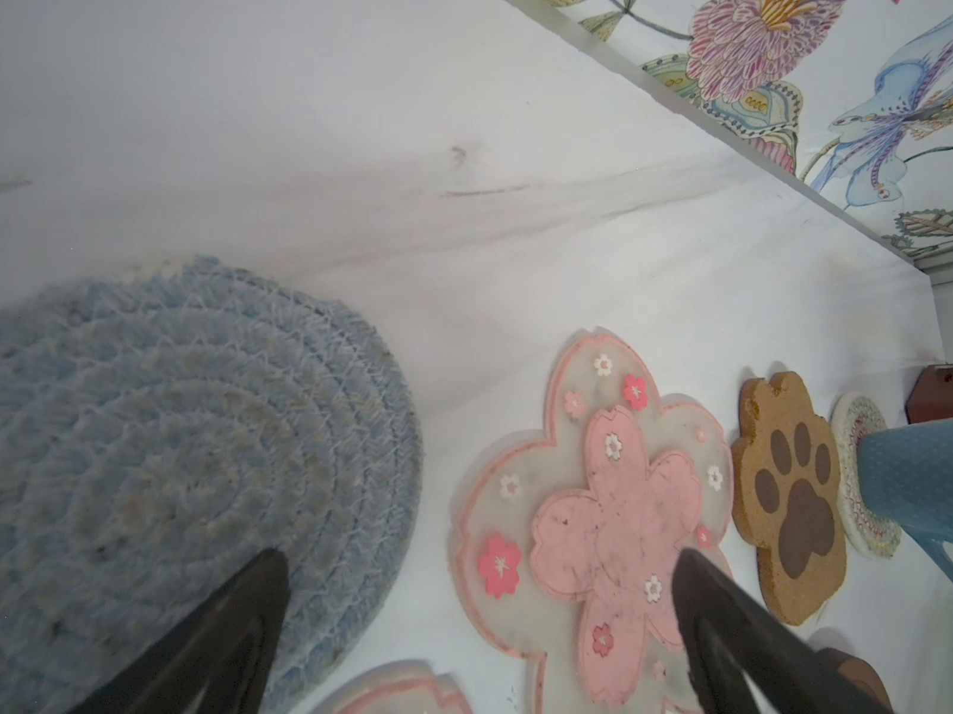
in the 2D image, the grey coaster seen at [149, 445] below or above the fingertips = above
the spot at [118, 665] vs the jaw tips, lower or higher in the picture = lower
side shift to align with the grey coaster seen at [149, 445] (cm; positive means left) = +7.5
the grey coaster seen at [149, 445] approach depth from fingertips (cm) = 1.2
